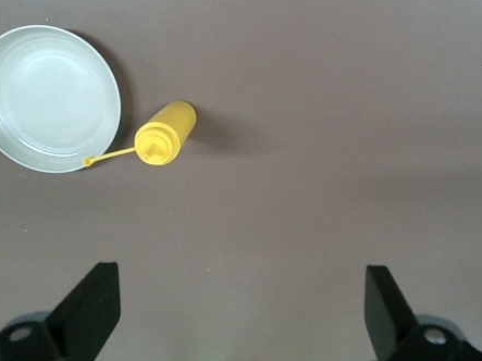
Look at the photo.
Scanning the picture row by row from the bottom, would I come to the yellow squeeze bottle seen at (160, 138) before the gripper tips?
No

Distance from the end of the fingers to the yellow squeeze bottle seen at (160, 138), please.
Approx. 28.9 cm

